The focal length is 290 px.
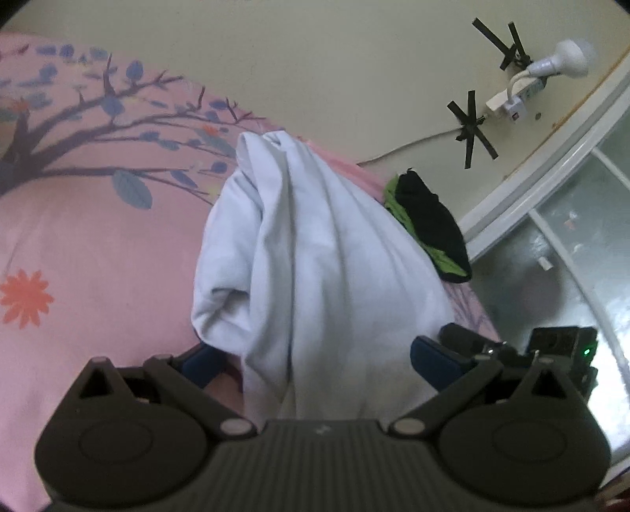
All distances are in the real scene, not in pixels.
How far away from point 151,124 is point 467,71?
1.846 ft

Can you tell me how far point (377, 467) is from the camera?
48 millimetres

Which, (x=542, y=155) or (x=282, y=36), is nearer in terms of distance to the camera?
(x=282, y=36)

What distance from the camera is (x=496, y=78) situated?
44.3 cm

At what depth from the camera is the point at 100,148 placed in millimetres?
177

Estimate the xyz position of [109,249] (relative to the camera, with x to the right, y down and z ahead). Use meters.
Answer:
(-0.124, -0.016, 0.140)

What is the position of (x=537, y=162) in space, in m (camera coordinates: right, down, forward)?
(0.615, -0.324, 0.628)

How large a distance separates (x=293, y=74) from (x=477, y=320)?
21.85 inches

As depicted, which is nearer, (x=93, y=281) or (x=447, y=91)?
(x=93, y=281)

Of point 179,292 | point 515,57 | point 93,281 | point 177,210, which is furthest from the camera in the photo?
point 515,57

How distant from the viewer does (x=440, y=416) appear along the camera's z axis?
6.3 centimetres

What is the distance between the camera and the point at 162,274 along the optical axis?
6.18 inches

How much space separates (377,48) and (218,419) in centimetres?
53.7

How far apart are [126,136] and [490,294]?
34.39 inches

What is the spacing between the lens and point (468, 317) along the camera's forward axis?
18.82 inches

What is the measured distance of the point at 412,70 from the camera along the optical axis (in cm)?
42.2

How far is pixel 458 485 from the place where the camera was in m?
0.041
